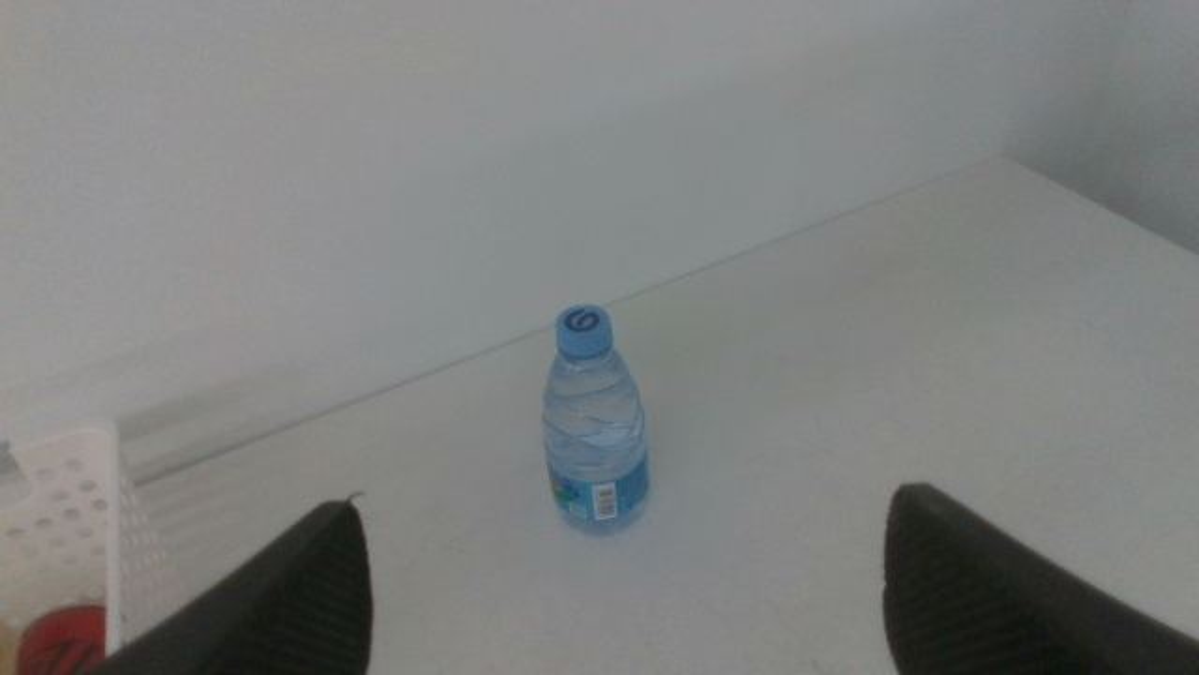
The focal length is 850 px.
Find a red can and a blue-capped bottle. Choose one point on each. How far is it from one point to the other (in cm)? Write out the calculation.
Red can: pixel (64, 636), depth ≈ 51.0 cm
Blue-capped bottle: pixel (592, 419), depth ≈ 49.2 cm
Offset across the image ≈ 34.4 cm
Depth offset = 51.0 - 49.2 = 1.8 cm
Total distance = √(offset across the image² + depth offset²) = √(34.4² + 1.8²) = 34.4 cm
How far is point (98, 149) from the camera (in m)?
0.500
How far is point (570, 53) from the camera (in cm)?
60.2
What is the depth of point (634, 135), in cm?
66.7
